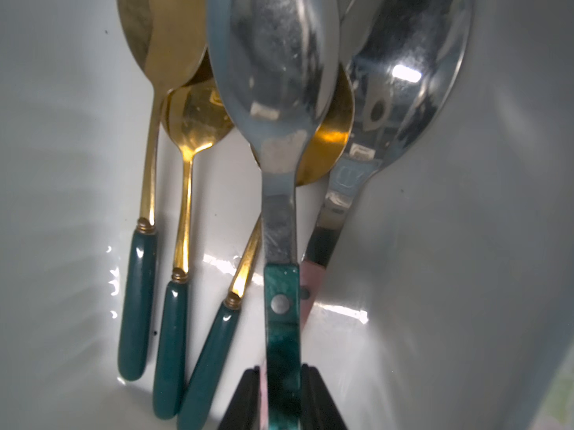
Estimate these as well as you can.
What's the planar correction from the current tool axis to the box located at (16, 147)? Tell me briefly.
Translate 8.5 cm to the left and 7.0 cm up.

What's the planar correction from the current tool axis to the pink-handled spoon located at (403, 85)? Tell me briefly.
Translate 4.7 cm to the right and 8.7 cm up.

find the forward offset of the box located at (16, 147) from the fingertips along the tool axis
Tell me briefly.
Approx. 2.6 cm.

